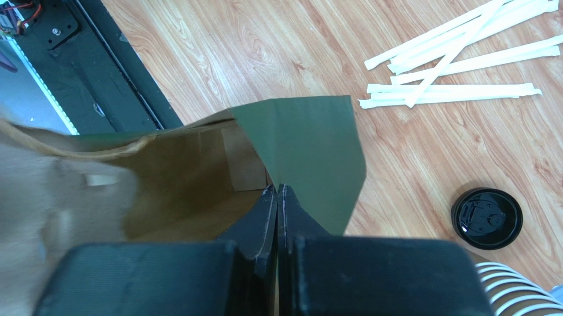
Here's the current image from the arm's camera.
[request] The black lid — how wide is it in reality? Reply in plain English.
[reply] Best guess: 99 millimeters.
